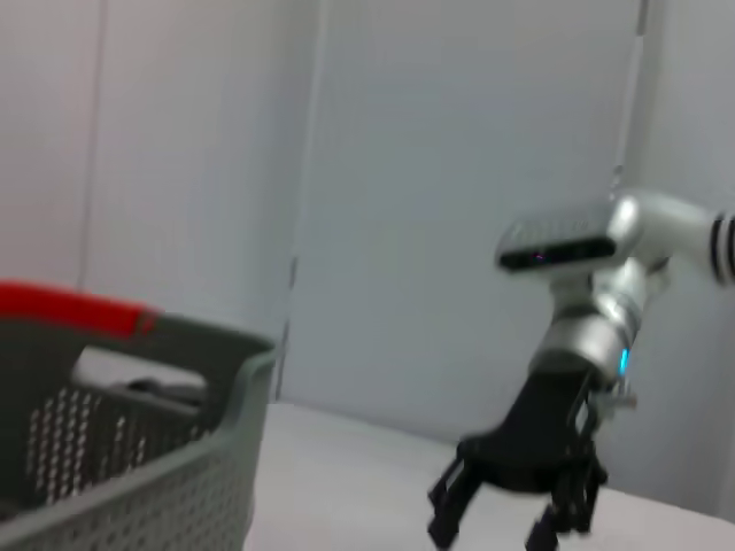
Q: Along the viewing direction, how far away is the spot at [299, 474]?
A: 0.732 metres.
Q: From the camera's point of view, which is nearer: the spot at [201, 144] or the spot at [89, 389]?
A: The spot at [89, 389].
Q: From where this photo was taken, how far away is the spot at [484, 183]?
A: 0.887 metres.
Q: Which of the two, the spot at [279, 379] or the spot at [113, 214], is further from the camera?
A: The spot at [279, 379].
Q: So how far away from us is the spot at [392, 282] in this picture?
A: 0.929 metres.
